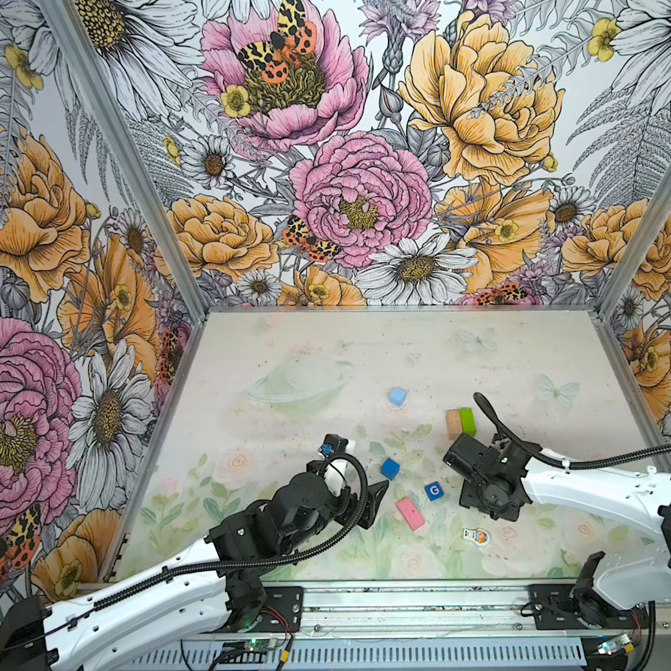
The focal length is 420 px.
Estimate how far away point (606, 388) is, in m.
1.072
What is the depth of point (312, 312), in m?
1.255
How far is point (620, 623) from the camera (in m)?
0.740
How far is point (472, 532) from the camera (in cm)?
82.7
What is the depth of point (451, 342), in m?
1.177
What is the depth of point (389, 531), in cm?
84.4
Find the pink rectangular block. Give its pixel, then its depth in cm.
(407, 509), 86.0 cm
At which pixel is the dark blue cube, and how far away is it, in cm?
(390, 468), 91.0 cm
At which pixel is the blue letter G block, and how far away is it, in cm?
(434, 490), 88.4 cm
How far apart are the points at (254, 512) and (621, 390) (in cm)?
91.8
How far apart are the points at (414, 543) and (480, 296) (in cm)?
71.6
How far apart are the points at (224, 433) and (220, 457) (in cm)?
6.0
